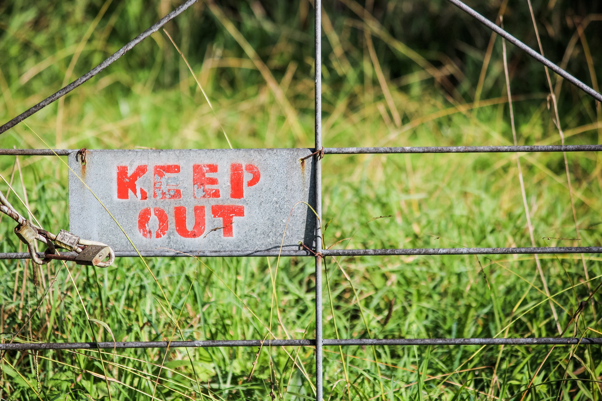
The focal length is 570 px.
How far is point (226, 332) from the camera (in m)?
1.012
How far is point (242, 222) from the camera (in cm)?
75.0
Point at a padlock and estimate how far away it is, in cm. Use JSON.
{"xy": [92, 255], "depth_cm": 70.2}
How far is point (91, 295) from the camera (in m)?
1.018
